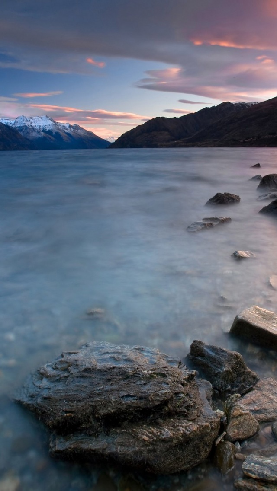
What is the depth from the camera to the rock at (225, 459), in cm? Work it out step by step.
Edge pixels: (225, 440), (223, 474)
True size across the line of sight ~ 30.1 cm
Size in pixels = sqrt((225 - 223)**2 + (474 - 440)**2) = 34 px
Focal length ~ 320 px
Depth = focal length * true size / size in pixels = 320 * 30.1 / 34 = 283.3 cm
